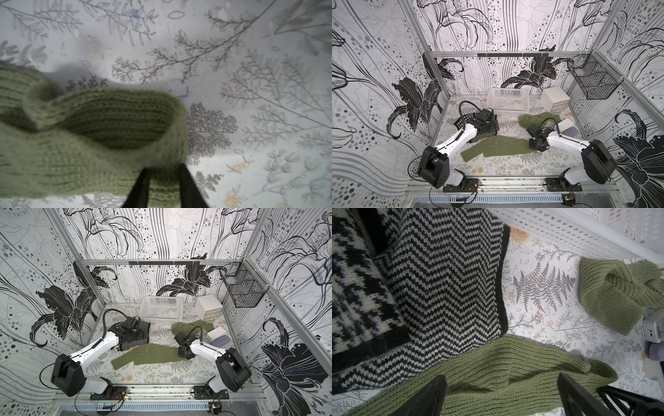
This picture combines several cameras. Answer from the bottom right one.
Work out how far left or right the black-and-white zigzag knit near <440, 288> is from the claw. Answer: left by 0.076 m
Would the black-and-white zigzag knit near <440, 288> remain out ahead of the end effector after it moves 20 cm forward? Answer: nope
